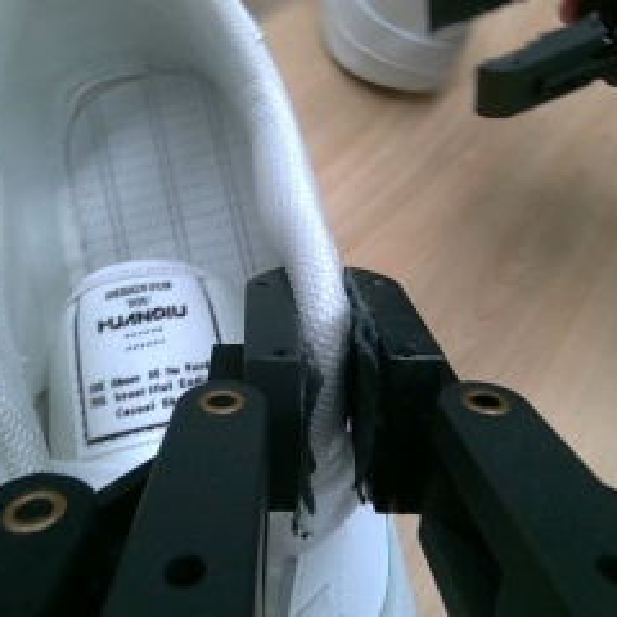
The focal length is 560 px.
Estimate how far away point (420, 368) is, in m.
0.078
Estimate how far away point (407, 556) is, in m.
0.227
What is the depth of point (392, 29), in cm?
29.2
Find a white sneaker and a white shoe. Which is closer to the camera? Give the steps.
White sneaker: at (132, 196), depth ~ 17.9 cm
White shoe: at (384, 47), depth ~ 30.1 cm
Compare the depths: 17.9 < 30.1
Closer to the camera: white sneaker
